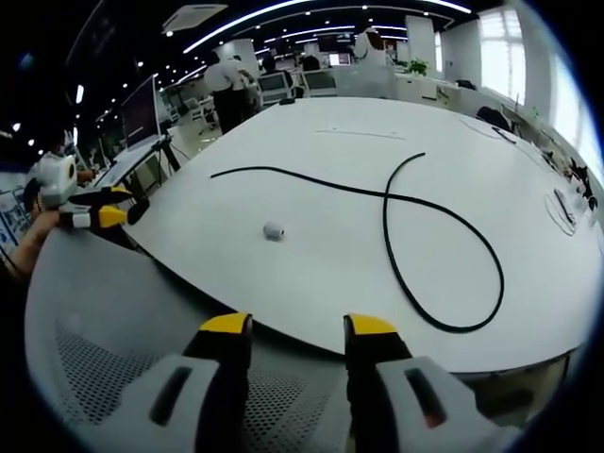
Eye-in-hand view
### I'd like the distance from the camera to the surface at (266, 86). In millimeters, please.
Roughly 2299 millimeters

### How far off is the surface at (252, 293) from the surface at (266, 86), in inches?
Roughly 117.7 inches

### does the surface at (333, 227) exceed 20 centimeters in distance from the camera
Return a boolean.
True

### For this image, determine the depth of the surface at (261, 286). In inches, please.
Roughly 10.1 inches

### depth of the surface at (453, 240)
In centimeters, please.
Roughly 24.6 centimeters

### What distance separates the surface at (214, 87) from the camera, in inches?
Roughly 85.8 inches

